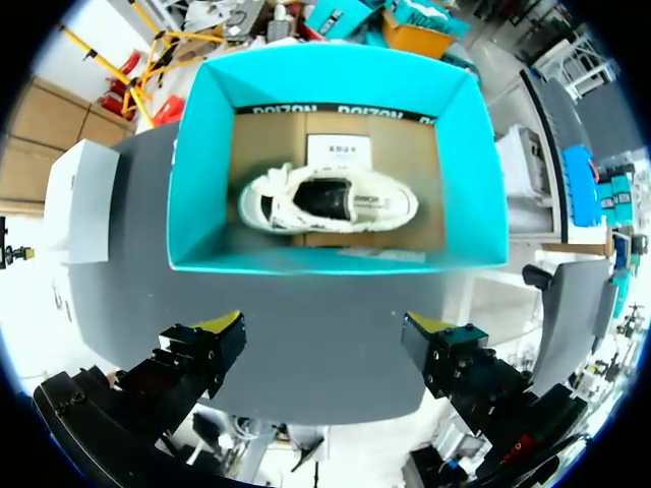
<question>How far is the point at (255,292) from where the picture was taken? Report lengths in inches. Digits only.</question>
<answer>13.7</answer>
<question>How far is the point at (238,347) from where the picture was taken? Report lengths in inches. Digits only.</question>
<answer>3.6</answer>
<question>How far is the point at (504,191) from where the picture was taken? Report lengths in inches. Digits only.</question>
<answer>7.8</answer>
